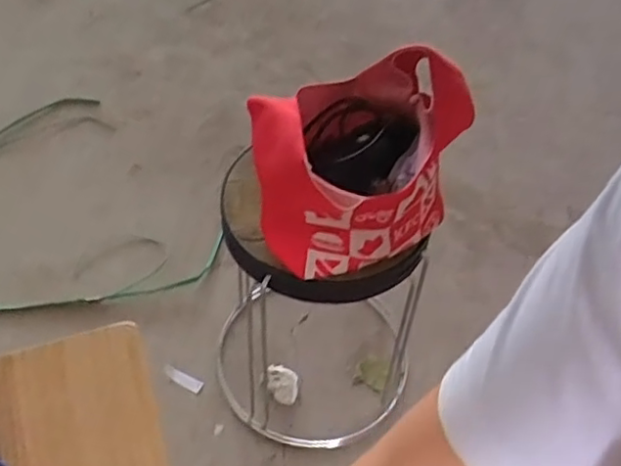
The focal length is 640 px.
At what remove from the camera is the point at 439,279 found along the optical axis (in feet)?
4.313

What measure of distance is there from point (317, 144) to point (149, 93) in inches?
36.11

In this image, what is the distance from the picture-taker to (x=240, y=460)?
1124mm

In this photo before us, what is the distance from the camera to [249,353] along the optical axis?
3.875 feet

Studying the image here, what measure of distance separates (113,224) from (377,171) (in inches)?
31.49

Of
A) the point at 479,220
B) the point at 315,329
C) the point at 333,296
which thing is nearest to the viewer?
the point at 333,296

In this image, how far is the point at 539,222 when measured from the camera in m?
1.331

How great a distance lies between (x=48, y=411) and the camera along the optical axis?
1.929 feet

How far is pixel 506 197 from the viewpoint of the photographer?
131.6 centimetres

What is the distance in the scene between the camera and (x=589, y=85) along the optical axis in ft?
5.033

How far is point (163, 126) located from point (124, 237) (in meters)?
0.267

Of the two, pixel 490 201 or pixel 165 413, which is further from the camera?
pixel 490 201

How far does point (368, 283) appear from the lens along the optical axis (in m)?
0.784

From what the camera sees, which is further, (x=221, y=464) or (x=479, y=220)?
(x=479, y=220)

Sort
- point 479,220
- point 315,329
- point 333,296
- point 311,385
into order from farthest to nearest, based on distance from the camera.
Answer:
point 479,220 > point 315,329 > point 311,385 > point 333,296

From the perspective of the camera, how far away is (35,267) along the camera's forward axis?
1.317 metres

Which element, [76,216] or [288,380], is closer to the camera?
[288,380]

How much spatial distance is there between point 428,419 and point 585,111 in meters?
1.423

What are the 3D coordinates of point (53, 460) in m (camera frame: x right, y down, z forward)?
(-0.225, 0.199, 0.562)

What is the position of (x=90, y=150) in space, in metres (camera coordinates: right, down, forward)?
(-0.478, -0.180, 1.397)

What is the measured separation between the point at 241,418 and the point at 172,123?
0.687 meters

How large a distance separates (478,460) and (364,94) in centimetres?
54.6

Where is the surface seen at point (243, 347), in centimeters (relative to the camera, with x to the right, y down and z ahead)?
(-12.2, 21.0, 118.2)
